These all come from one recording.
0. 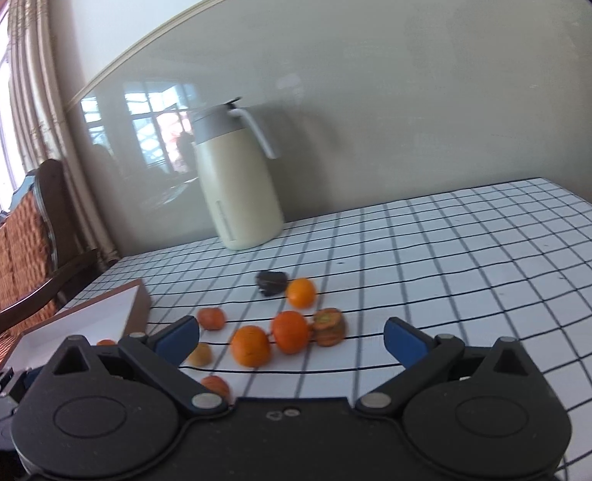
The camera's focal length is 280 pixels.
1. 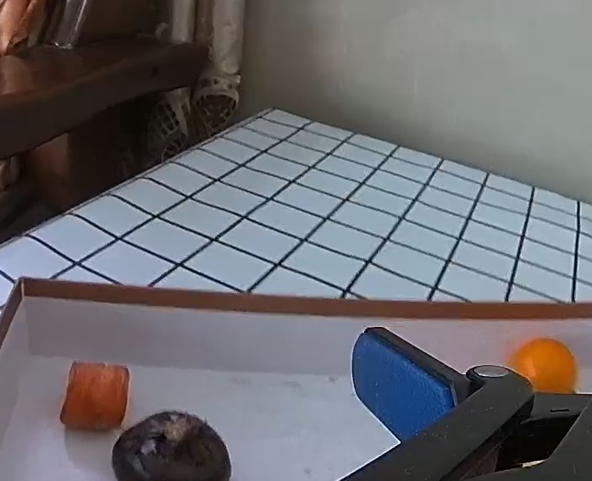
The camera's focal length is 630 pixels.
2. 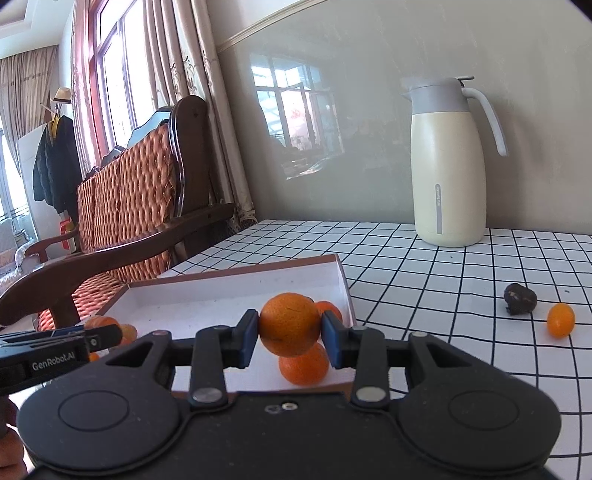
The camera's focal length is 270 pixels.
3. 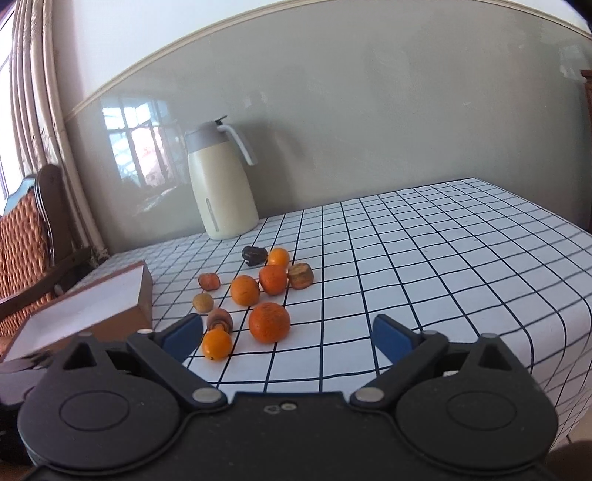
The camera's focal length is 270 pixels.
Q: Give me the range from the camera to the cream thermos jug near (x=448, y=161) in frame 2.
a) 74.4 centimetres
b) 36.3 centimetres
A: b) 36.3 centimetres
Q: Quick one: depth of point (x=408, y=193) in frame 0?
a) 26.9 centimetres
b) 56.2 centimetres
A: b) 56.2 centimetres
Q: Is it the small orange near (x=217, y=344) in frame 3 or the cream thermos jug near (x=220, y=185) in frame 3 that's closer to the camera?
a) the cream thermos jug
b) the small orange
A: b) the small orange
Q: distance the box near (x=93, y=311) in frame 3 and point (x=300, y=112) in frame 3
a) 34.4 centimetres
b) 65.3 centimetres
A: b) 65.3 centimetres
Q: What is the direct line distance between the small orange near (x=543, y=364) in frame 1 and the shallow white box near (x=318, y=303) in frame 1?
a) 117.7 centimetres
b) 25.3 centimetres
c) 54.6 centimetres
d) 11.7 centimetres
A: d) 11.7 centimetres
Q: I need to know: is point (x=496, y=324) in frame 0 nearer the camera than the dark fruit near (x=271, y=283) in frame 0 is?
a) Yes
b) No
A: a) Yes
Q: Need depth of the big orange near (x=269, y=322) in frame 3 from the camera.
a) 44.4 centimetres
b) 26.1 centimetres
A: b) 26.1 centimetres
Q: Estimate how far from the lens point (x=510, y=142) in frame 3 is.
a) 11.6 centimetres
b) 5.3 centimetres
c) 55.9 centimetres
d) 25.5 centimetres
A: c) 55.9 centimetres
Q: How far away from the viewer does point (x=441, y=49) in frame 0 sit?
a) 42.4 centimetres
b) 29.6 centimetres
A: a) 42.4 centimetres
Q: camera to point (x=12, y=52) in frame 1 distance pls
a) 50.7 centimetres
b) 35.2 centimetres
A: a) 50.7 centimetres
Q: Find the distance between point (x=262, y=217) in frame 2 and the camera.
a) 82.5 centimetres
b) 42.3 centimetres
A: a) 82.5 centimetres
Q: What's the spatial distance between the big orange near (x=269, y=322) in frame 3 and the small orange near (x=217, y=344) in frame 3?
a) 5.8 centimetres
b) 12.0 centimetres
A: a) 5.8 centimetres
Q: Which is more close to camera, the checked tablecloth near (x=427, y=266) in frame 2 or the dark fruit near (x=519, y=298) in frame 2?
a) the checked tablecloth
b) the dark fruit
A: b) the dark fruit
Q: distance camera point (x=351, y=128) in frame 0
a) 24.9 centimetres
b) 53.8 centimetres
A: b) 53.8 centimetres
